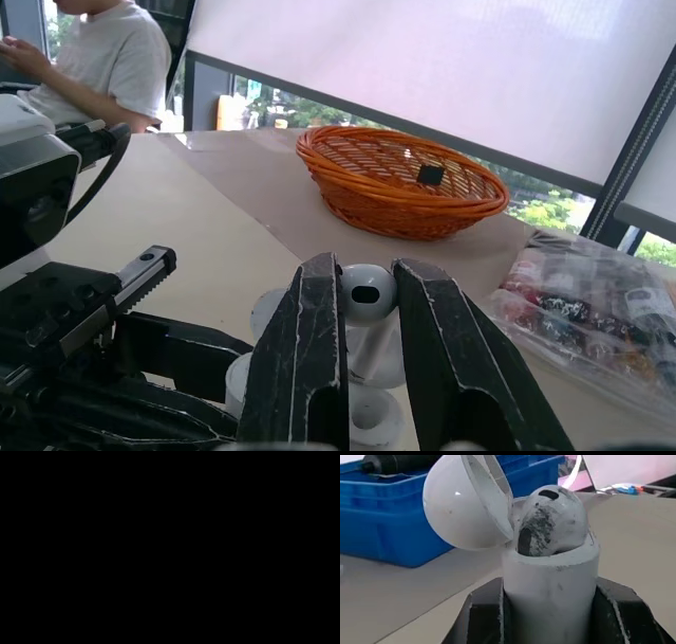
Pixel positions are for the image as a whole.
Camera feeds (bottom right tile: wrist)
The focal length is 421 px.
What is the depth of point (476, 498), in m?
0.073
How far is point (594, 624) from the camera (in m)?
0.085
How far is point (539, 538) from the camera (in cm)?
7.9
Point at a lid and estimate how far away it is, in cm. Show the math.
Location: (465, 490)
Edges: (443, 455), (492, 546)
Span in pixels = √((492 − 443)² + (546 − 455)²) = 103 px
True span ≈ 1.9 cm
Depth = focal length × true span ÷ span in pixels = 421 × 1.9 ÷ 103 = 7.8 cm
